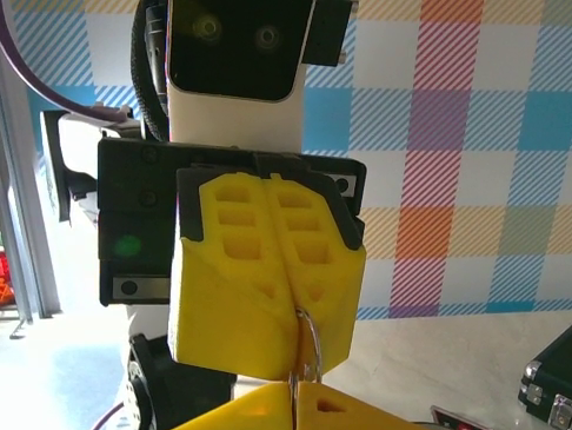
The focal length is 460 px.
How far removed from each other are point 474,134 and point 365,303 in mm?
312

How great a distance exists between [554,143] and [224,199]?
72.5 cm

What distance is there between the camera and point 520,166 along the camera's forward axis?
2.341 ft

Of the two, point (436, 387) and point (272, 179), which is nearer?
point (272, 179)

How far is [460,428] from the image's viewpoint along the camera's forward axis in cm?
48.1

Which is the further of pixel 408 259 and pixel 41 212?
pixel 408 259

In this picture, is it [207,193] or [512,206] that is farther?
[512,206]

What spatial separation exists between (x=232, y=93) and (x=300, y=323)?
9.5 centimetres

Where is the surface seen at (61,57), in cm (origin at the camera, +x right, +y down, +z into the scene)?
(-28.9, -20.3, 60.3)

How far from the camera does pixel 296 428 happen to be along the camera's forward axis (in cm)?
7.1

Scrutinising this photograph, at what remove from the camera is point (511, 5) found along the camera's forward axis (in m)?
0.636

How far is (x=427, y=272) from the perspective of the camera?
2.479ft

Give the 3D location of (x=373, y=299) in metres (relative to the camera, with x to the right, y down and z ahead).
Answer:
(0.146, 0.141, 0.762)

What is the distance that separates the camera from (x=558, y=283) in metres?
0.791

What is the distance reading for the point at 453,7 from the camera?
0.629 metres

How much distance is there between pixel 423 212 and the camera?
0.721 meters

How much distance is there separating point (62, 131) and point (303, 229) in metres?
0.376
